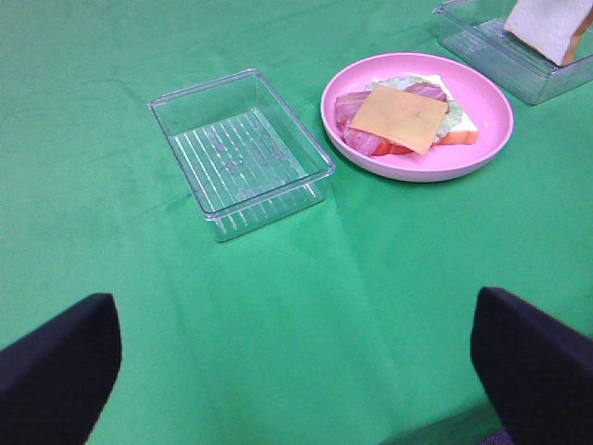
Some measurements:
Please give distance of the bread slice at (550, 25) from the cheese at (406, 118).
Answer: ~10.7 in
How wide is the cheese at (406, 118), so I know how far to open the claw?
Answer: ~3.4 in
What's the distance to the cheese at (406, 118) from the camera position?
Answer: ~19.9 in
